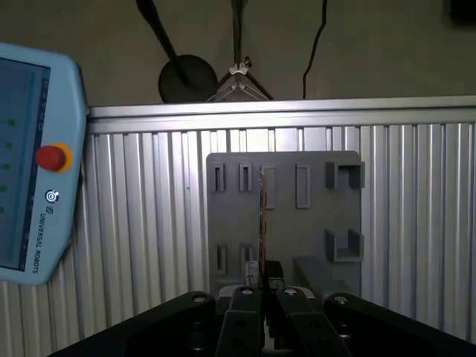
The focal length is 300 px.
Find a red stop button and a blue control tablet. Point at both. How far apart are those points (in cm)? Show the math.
Red stop button: at (50, 158), depth: about 33.8 cm
Blue control tablet: at (42, 98), depth: about 35.2 cm
Gap in the image plane: about 7.6 cm
Depth gap = 35.2 - 33.8 = 1.4 cm
Straight-line distance = sqrt(gap in the image plane^2 + depth gap^2) = sqrt(7.6^2 + 1.4^2) = 7.7 cm
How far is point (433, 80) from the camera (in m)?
1.234
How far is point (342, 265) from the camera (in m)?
0.405
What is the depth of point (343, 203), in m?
0.400
